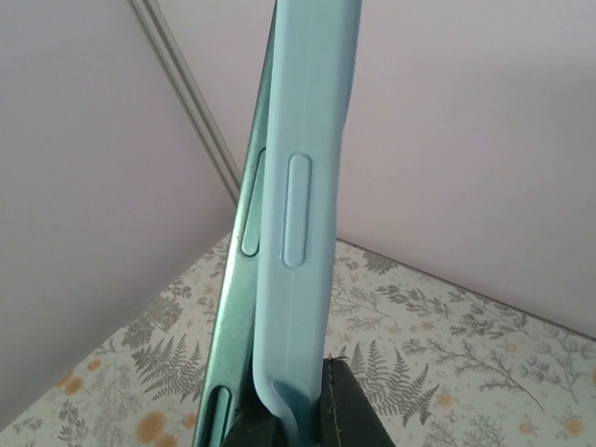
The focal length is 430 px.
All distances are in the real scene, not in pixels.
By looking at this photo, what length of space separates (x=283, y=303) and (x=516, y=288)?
19.79 inches

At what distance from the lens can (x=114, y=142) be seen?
0.673 metres

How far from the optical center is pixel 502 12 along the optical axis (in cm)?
31.6

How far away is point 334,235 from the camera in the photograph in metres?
0.070

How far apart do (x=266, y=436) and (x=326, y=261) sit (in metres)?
0.028

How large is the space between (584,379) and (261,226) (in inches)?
19.11

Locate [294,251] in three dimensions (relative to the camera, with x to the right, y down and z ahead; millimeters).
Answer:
(-1, 4, 68)

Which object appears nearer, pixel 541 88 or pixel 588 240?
pixel 541 88

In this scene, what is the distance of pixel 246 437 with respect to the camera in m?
0.062

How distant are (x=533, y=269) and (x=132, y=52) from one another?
62.0 cm

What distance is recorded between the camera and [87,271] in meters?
0.697

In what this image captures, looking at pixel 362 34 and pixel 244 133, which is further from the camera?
pixel 244 133

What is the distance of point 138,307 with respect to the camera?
780mm

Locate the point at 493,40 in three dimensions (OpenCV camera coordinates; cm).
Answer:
(15.1, -14.0, 33.4)

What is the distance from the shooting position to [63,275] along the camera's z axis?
674mm

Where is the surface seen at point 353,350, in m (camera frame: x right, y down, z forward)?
(0.069, 0.158, 0.532)

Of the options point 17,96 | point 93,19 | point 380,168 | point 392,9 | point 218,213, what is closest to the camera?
point 392,9

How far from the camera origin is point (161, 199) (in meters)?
0.754

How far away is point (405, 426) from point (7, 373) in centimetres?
59.9

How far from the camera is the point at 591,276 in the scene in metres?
0.413

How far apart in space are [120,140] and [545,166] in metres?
0.584

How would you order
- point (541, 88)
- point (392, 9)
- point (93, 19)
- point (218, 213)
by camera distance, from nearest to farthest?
point (541, 88) < point (392, 9) < point (93, 19) < point (218, 213)
